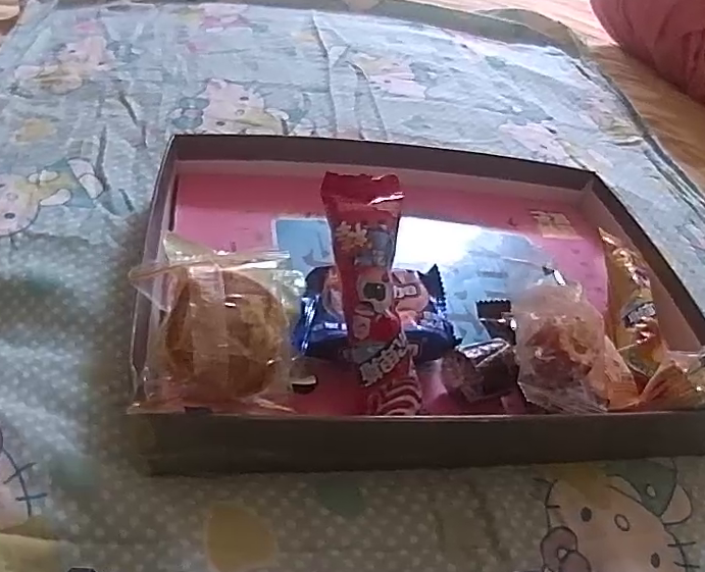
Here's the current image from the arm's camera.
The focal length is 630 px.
Camera distance of the spot at (196, 111)?
(A) 47.5 cm
(B) 86.7 cm
(C) 158.3 cm
(D) 289.1 cm

A

Camera distance of the spot at (169, 116)?
(A) 84.2 cm
(B) 46.2 cm

B

Camera distance of the spot at (652, 443)?
(A) 50.0 cm
(B) 15.5 cm
(C) 27.9 cm
(D) 8.6 cm

C

